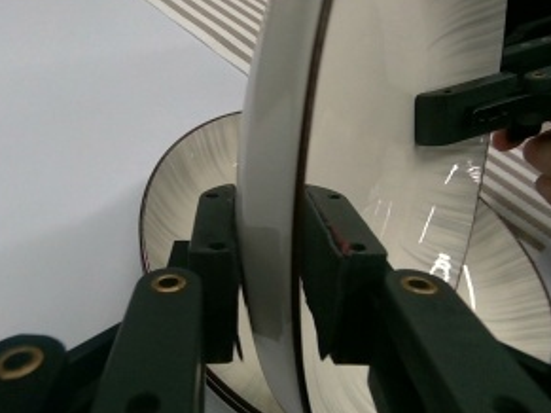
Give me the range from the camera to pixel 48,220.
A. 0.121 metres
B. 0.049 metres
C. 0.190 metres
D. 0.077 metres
C
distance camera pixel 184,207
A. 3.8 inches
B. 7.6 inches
B
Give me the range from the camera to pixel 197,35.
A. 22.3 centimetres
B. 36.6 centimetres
B
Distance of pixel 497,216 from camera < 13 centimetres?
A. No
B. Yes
A
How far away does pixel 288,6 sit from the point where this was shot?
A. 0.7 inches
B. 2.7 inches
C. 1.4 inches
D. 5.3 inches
B
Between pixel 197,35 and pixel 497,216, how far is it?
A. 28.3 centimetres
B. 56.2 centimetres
A
